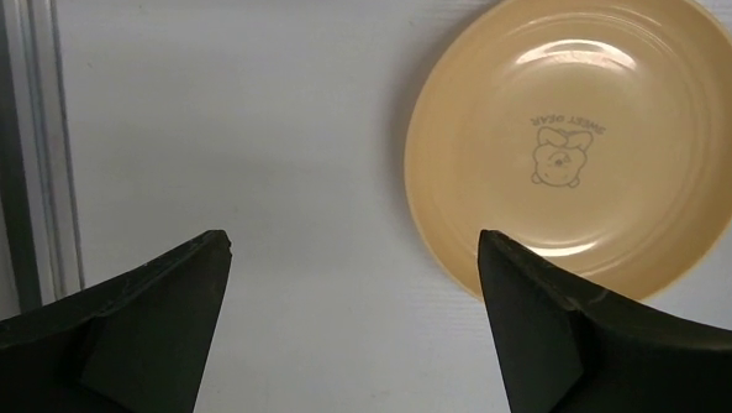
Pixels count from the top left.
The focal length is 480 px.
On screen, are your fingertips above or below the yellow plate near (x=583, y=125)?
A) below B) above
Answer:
A
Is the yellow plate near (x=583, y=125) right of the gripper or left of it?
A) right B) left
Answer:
A
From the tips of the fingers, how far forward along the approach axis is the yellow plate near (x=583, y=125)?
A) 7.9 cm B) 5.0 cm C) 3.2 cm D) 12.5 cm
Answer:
D
